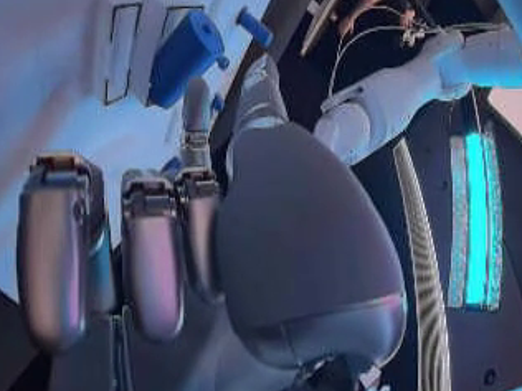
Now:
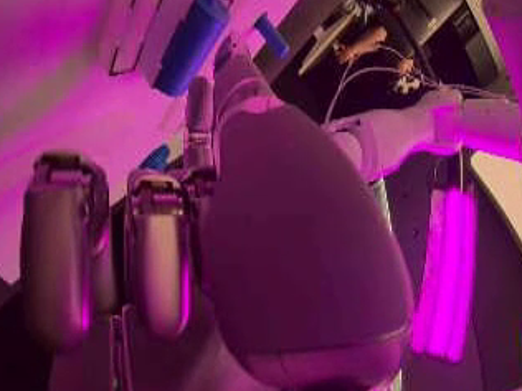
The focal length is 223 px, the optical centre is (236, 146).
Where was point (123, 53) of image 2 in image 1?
[113, 83]
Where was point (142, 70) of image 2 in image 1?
[134, 92]
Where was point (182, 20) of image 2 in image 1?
[159, 39]
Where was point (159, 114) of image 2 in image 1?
[162, 130]
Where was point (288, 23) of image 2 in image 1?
[271, 11]
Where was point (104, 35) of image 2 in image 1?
[94, 71]
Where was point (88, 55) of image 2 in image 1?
[82, 92]
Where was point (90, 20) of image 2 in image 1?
[78, 62]
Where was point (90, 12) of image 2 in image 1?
[77, 55]
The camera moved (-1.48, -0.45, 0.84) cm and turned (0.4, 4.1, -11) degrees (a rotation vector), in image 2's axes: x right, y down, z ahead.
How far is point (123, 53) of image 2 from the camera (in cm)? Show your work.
Match in image 1: (113, 83)
Lens distortion: too large to triangulate
Estimated depth ≈ 10.7 cm
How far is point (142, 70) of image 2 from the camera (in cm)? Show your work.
Match in image 1: (134, 92)
Lens distortion: too large to triangulate
Estimated depth ≈ 12.8 cm
